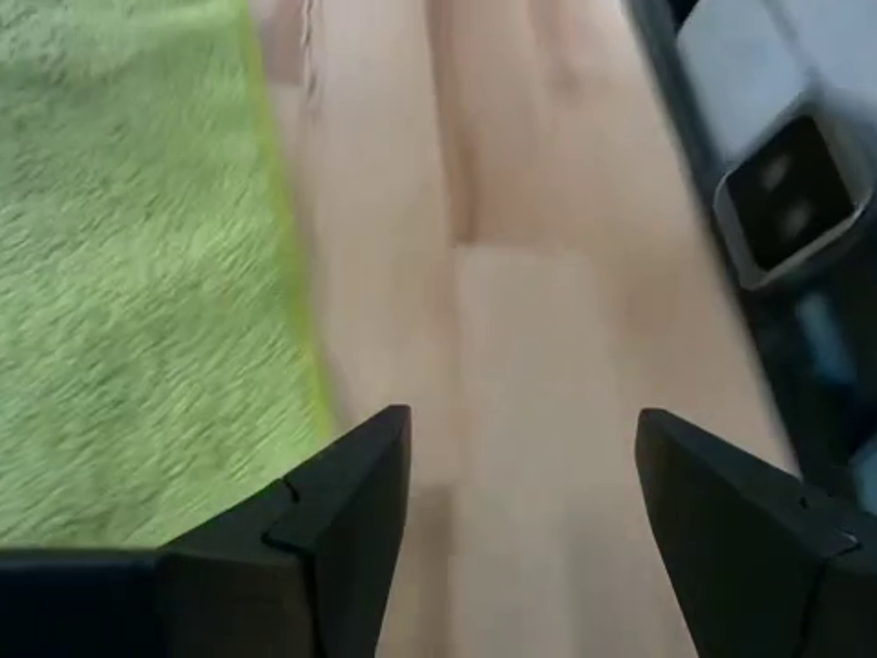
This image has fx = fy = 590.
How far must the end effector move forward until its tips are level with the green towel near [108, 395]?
approx. 2 cm
